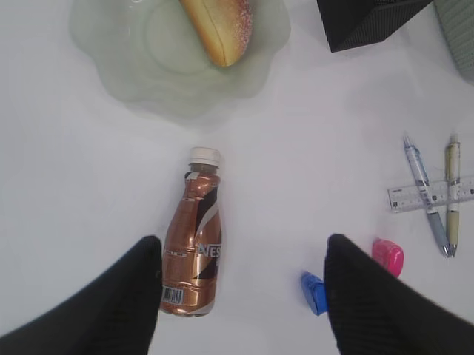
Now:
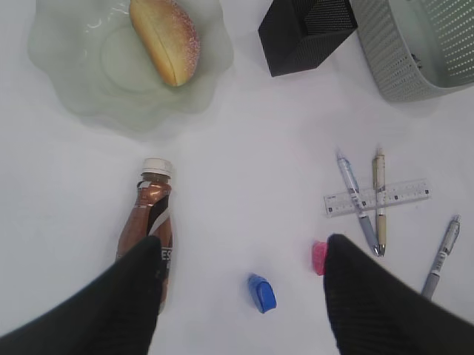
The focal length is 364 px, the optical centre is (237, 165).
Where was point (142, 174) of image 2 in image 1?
[190, 165]
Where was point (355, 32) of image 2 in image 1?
[432, 2]
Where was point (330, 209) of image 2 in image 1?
[395, 204]
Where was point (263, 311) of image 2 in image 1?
[317, 313]
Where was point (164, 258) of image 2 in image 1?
[213, 255]
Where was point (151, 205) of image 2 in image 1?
[199, 199]
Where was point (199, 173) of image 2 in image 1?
[249, 162]
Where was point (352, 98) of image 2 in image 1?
[424, 77]
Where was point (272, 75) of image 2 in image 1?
[332, 50]
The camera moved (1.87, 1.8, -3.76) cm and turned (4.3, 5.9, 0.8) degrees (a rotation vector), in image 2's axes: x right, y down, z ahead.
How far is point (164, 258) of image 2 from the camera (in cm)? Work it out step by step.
Match in image 1: (213, 255)
Lens distortion: small
With the camera's turn undone = (213, 255) rotated by (-4.3, -5.9, -0.8) degrees = (175, 287)
Parallax in y = 287 − 258 = 29 px
Pixels from centre = 287 − 165 = 122 px
Depth = (focal length × move down − pixels from centre × move ahead) / parallax = (364 × 1.8 − 122 × (-3.76)) / 29 = (655.2 − (-458.72)) / 29 = 1113.92 / 29 = 38.4 cm
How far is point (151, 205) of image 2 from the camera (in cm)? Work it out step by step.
Match in image 1: (199, 199)
Lens distortion: small
With the camera's turn undone = (199, 199) rotated by (-4.3, -5.9, -0.8) degrees = (161, 228)
Parallax in y = 228 − 205 = 23 px
Pixels from centre = 228 − 165 = 63 px
Depth = (focal length × move down − pixels from centre × move ahead) / parallax = (364 × 1.8 − 63 × (-3.76)) / 23 = (655.2 − (-236.88)) / 23 = 892.08 / 23 = 38.8 cm
